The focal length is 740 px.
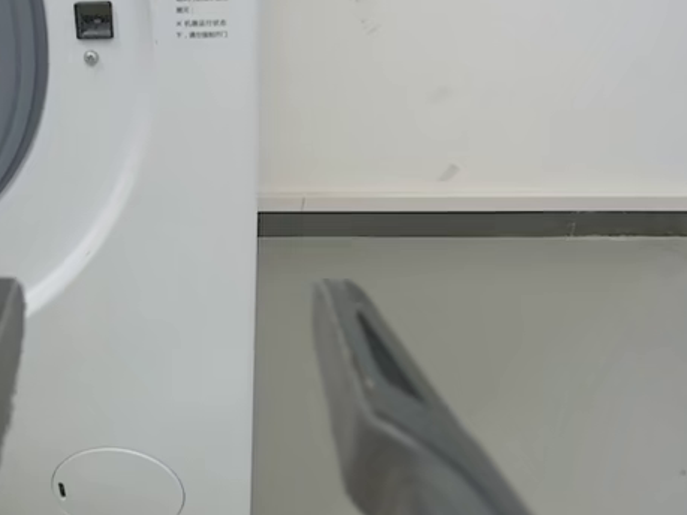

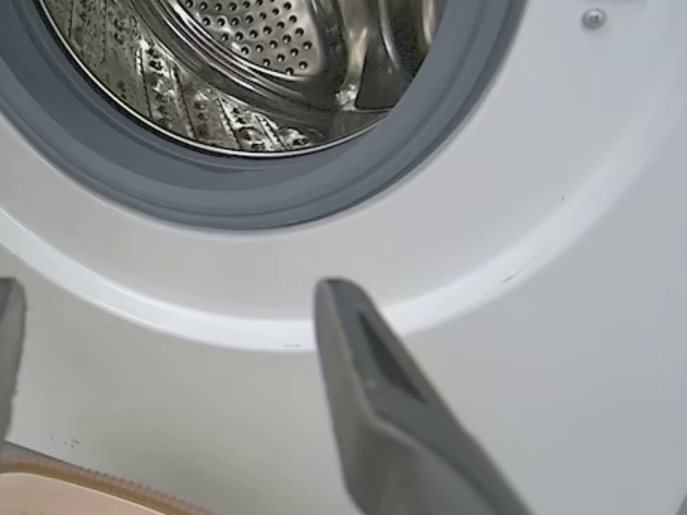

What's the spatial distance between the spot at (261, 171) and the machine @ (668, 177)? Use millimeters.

Roughly 215 mm

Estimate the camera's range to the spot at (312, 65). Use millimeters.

Roughly 808 mm

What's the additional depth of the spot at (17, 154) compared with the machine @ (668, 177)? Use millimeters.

Roughly 114 mm

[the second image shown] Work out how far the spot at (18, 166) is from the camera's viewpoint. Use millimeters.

Roughly 484 mm

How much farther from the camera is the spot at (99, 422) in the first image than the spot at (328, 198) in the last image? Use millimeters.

128 mm

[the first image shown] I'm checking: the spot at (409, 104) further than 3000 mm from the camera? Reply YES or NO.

NO

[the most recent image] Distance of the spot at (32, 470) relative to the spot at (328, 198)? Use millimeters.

Roughly 294 mm

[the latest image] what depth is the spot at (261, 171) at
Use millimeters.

Roughly 465 mm

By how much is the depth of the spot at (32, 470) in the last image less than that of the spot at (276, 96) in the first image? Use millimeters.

545 mm

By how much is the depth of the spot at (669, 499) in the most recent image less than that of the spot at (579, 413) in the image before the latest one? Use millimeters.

426 mm

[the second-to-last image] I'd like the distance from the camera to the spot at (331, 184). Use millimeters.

Roughly 1145 mm

